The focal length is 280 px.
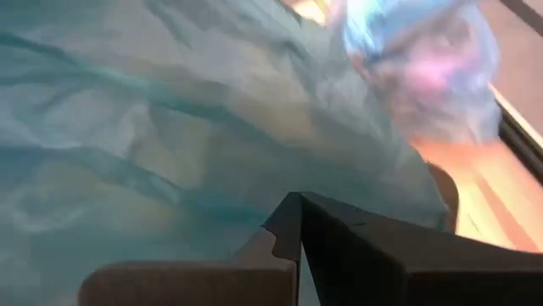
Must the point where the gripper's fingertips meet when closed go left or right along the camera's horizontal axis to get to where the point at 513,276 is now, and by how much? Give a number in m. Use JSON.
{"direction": "right", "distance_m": 0.019}

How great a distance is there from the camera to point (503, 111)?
39.1 centimetres

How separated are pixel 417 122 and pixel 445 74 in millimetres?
69

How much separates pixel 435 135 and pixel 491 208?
0.119 metres

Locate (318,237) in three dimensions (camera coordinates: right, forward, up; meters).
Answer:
(0.012, 0.069, -0.021)

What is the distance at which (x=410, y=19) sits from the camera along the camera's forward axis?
1.187 ft

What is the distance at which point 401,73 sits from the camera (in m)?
0.367

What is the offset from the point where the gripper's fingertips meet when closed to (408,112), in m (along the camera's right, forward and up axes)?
(0.179, 0.272, 0.077)

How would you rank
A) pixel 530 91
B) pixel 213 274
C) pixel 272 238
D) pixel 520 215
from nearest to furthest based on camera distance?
pixel 213 274, pixel 272 238, pixel 520 215, pixel 530 91

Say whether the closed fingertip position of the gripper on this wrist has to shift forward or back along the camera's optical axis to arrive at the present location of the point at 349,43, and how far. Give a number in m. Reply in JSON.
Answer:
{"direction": "forward", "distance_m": 0.272}

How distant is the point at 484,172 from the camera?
14.99 inches

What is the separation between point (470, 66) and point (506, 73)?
1193 millimetres

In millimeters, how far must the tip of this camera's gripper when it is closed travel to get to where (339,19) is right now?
368

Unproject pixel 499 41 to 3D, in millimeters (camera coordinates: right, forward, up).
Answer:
(1080, 1293, 538)

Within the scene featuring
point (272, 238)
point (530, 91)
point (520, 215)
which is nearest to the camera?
point (272, 238)

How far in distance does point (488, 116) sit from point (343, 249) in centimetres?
40.0

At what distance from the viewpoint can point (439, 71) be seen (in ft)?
1.163

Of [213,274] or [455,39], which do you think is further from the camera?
[455,39]

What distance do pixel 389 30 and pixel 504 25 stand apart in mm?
1430

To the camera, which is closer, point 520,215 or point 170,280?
point 170,280

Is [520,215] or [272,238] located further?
[520,215]

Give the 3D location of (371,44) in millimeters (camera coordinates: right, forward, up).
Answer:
(136, 377, 151)

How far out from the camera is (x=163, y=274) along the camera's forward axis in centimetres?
3.6

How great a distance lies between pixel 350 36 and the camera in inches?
14.97

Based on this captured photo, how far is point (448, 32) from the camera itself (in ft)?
1.174

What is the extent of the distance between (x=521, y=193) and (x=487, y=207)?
46 mm

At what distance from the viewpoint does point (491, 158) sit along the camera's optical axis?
38.5 centimetres
